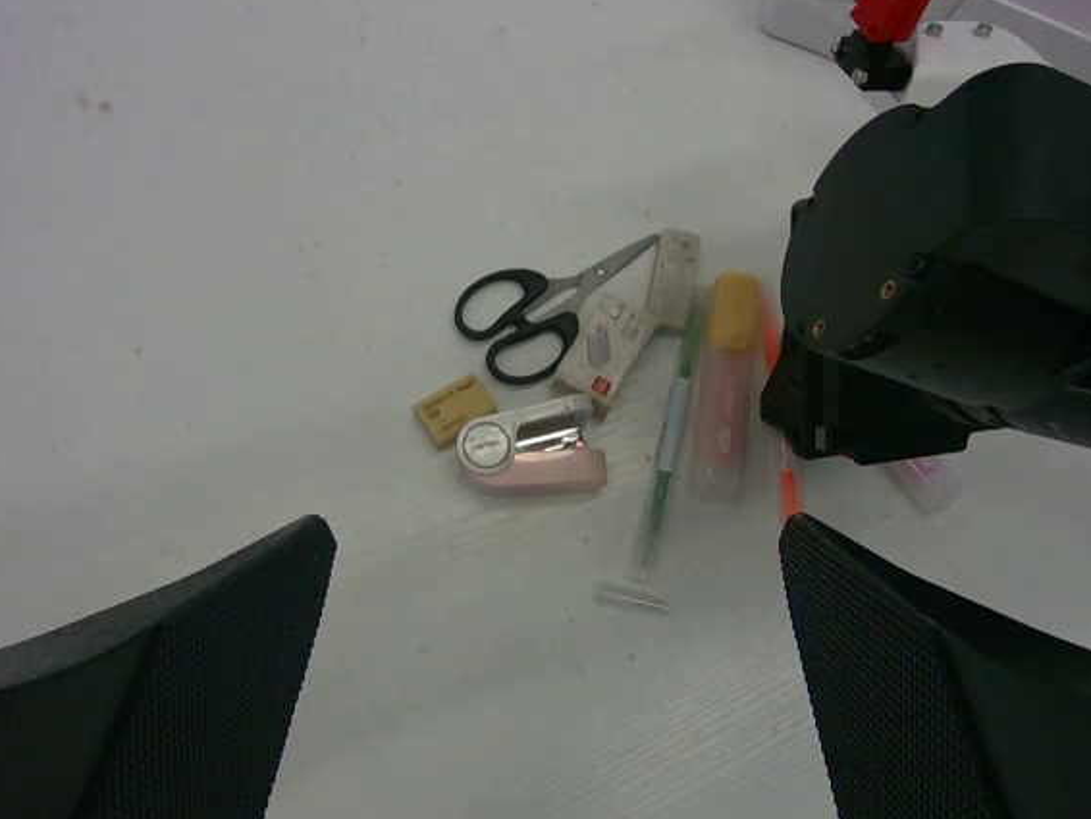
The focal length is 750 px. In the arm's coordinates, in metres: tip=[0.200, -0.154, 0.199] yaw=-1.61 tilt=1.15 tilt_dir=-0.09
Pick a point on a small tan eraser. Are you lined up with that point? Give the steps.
Small tan eraser: at (453, 411)
Spot straight below the gripper: (512, 631)
Offset right in the image ≈ -0.029 m
Offset up in the image ≈ 0.096 m
Image right, in the arm's axes = (cos(yaw), sin(yaw)) = (cos(-1.61), sin(-1.61)) = (-0.039, -0.999)
Image up, in the arm's axes = (-sin(yaw), cos(yaw)) = (0.999, -0.039)
Move = offset right * image right + offset up * image up = -0.029 * (-0.039, -0.999) + 0.096 * (0.999, -0.039) = (0.097, 0.025) m
Goal = tip + move = (0.200, -0.154) + (0.097, 0.025) = (0.297, -0.129) m
Length of the move = sqrt(0.097^2 + 0.025^2) = 0.100 m
Lined up (within 0.02 m)? 0.100 >= 0.02, so no
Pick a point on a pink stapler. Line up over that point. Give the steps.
Pink stapler: at (529, 455)
Spot straight below the gripper: (512, 631)
Offset right in the image ≈ 0.005 m
Offset up in the image ≈ 0.073 m
Image right, in the arm's axes = (cos(yaw), sin(yaw)) = (cos(-1.61), sin(-1.61)) = (-0.039, -0.999)
Image up, in the arm's axes = (-sin(yaw), cos(yaw)) = (0.999, -0.039)
Move = offset right * image right + offset up * image up = 0.005 * (-0.039, -0.999) + 0.073 * (0.999, -0.039) = (0.073, -0.008) m
Goal = tip + move = (0.200, -0.154) + (0.073, -0.008) = (0.273, -0.162) m
Length of the move = sqrt(0.073^2 + (-0.008)^2) = 0.073 m
Lined up already (within 0.02 m)? 0.073 >= 0.02, so no
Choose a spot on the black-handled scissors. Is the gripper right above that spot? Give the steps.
Black-handled scissors: at (536, 320)
Spot straight below the gripper: (512, 631)
Offset right in the image ≈ 0.008 m
Offset up in the image ≈ 0.147 m
Image right, in the arm's axes = (cos(yaw), sin(yaw)) = (cos(-1.61), sin(-1.61)) = (-0.039, -0.999)
Image up, in the arm's axes = (-sin(yaw), cos(yaw)) = (0.999, -0.039)
Move = offset right * image right + offset up * image up = 0.008 * (-0.039, -0.999) + 0.147 * (0.999, -0.039) = (0.147, -0.014) m
Goal = tip + move = (0.200, -0.154) + (0.147, -0.014) = (0.347, -0.168) m
Length of the move = sqrt(0.147^2 + (-0.014)^2) = 0.148 m
Lined up (within 0.02 m)? 0.148 >= 0.02, so no
